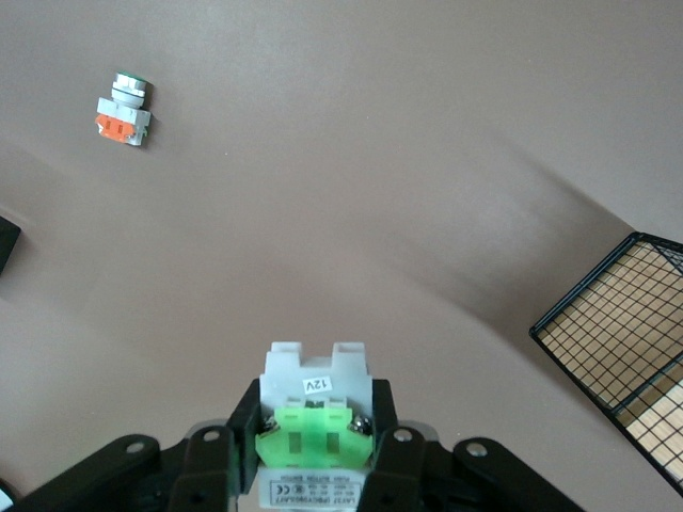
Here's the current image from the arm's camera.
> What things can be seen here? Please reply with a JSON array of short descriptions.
["black gripper fingers", "white part with a bright green section", "small white and orange part with a round silvery top", "black wire mesh basket", "plain greyish surface", "black object at the left edge"]
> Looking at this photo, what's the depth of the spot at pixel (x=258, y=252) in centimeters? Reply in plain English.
45.5 cm.
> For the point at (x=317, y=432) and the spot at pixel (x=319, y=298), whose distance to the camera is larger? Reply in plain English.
The spot at pixel (x=319, y=298), by depth.
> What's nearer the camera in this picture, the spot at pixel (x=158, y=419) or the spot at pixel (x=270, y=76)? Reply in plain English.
The spot at pixel (x=270, y=76) is in front.
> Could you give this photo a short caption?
Black gripper holding a green-and-white part
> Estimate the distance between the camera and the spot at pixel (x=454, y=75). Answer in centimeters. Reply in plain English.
Approximately 40.3 cm.
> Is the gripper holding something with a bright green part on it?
Yes, the gripper is holding a white part with a bright green section.
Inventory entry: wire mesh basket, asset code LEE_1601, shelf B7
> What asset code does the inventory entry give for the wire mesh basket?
The asset code given for the wire mesh basket is LEE_1601.
